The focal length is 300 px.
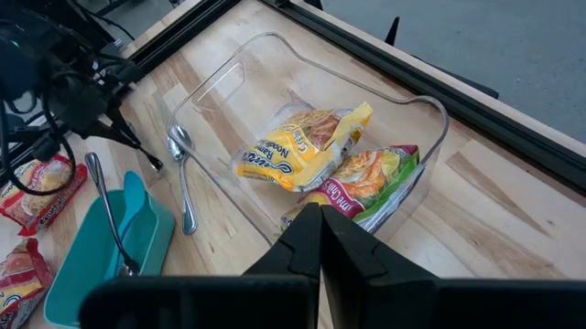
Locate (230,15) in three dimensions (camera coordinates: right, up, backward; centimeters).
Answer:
(-13.2, 31.7, -62.3)

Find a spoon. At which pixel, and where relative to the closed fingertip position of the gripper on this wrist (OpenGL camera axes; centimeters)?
(181, 178), offset (-17.2, -0.1, -32.2)

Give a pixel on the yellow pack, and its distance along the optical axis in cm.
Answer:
(302,146), 27.5 cm

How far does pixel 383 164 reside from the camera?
223mm

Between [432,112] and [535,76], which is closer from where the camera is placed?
[432,112]

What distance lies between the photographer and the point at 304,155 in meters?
0.270

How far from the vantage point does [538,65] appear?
1.227m

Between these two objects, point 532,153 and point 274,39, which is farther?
point 274,39

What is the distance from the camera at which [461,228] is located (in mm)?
271

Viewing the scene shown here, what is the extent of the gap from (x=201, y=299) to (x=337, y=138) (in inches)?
9.57

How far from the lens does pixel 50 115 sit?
0.366 meters

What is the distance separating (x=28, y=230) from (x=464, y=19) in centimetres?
185.0

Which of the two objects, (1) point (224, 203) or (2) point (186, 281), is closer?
(2) point (186, 281)

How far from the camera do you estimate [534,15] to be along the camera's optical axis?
1.356m

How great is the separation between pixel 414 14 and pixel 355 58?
4.982 ft

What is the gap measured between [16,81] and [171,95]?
0.252m

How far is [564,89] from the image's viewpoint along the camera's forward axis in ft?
3.735

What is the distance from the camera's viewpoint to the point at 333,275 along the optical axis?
0.081 metres

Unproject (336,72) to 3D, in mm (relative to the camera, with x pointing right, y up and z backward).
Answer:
(62, 133, -425)
